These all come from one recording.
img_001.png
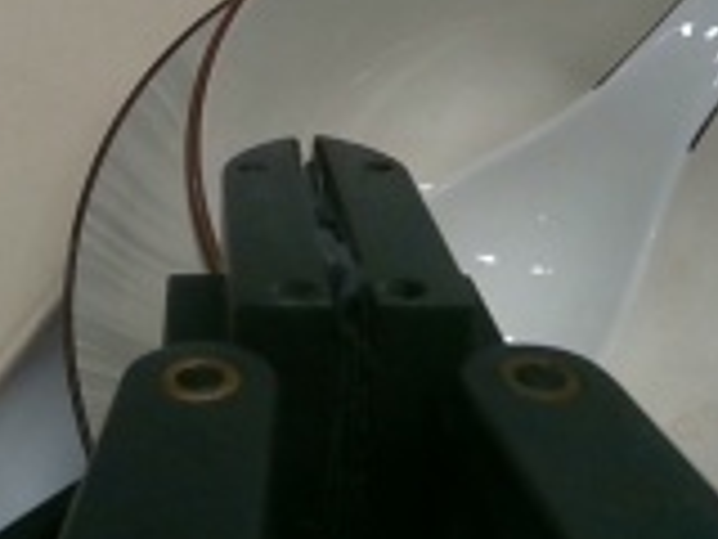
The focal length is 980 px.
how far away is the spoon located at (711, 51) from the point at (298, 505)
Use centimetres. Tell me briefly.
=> They're about 12.0 cm apart.
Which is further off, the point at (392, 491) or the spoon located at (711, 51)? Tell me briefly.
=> My answer is the spoon located at (711, 51).
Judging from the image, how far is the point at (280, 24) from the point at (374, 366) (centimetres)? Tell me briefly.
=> Roughly 9.0 cm in a straight line.
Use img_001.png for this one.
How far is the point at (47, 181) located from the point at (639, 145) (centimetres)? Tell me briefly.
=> It's about 12.2 cm.
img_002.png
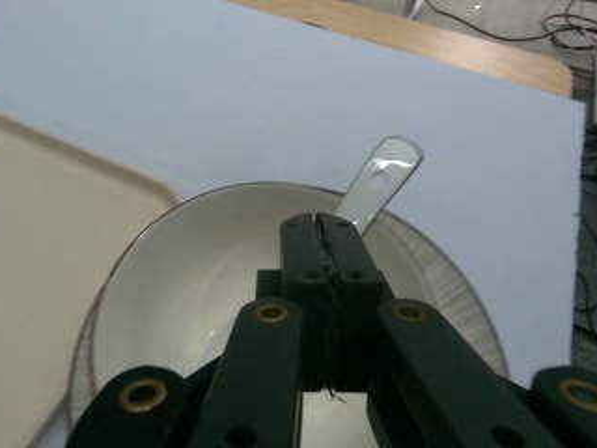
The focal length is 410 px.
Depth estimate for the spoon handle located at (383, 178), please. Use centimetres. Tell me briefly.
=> About 16.0 cm.
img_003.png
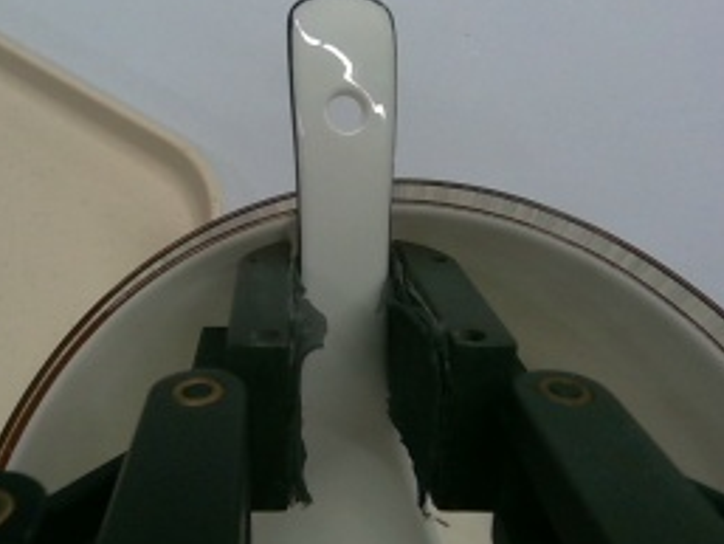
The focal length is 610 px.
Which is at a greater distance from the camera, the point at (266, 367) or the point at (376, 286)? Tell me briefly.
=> The point at (376, 286) is the more distant one.
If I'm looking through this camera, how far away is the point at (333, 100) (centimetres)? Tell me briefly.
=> The point at (333, 100) sits about 8.8 cm away.
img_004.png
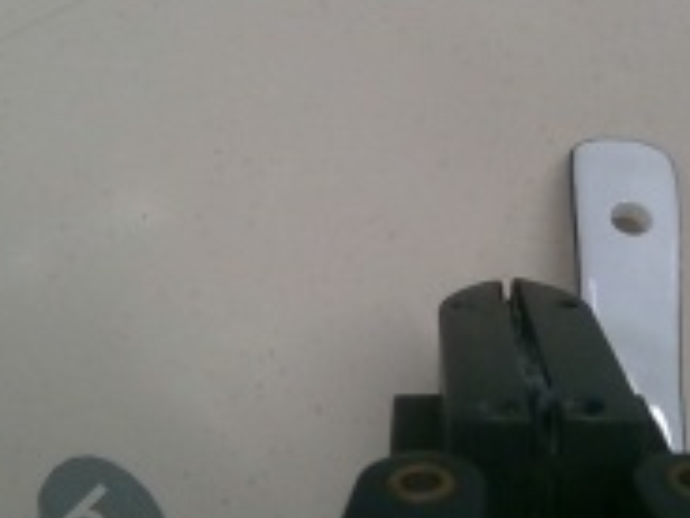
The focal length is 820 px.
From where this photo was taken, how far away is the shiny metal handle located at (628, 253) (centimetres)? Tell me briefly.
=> It's 13.1 cm away.
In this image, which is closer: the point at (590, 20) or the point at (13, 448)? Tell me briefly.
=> The point at (13, 448) is nearer the lens.
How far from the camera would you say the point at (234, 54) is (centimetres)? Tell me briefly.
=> I'd say 15.9 cm.
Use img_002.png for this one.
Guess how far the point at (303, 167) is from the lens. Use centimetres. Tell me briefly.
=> 27.6 cm from the camera.
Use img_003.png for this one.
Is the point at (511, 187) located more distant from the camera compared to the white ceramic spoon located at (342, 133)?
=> yes
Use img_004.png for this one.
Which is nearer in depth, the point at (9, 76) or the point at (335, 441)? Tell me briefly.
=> The point at (335, 441).
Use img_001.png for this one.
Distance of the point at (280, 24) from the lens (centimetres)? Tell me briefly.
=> Looks like 15.8 cm.
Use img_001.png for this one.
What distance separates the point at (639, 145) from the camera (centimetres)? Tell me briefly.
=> It's 17.3 cm away.
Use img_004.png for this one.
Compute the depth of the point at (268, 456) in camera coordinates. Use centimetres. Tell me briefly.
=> That's 12.6 cm.
